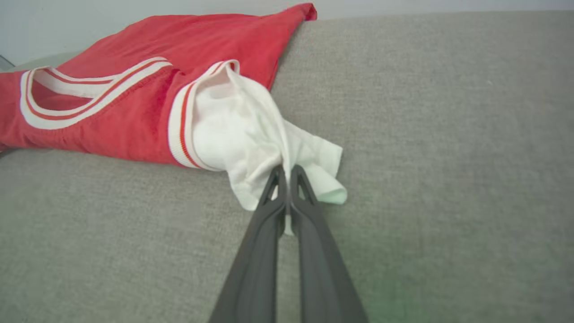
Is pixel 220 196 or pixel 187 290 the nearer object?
pixel 187 290

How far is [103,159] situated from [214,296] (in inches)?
5.46

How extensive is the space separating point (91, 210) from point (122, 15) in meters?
0.49

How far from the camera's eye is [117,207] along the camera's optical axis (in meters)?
0.14

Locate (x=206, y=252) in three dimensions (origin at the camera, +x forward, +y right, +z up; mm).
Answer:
(116, -43, -50)

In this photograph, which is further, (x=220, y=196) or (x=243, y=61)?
(x=243, y=61)

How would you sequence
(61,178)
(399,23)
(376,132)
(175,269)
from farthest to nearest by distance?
(399,23) → (61,178) → (376,132) → (175,269)

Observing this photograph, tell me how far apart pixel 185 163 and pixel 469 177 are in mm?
161

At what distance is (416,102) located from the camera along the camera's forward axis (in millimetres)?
146

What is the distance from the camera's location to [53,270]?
125 millimetres

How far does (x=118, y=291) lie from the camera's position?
11.3cm

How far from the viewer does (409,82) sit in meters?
0.16

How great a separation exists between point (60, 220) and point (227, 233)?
0.408 ft

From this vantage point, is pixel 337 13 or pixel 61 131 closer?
pixel 61 131

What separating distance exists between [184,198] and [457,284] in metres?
0.15

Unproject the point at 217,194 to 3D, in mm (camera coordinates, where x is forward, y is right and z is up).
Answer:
(132, -41, -21)

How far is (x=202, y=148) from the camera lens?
0.12 meters

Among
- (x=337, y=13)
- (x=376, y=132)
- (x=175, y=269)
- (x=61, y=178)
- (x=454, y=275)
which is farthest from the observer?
(x=337, y=13)

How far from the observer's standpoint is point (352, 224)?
11.2 cm

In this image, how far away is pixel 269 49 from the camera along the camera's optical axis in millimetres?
193

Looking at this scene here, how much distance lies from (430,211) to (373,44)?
15.1cm

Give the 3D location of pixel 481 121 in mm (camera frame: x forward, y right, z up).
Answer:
(132, 122, 24)

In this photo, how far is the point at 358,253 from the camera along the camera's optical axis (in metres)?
0.10
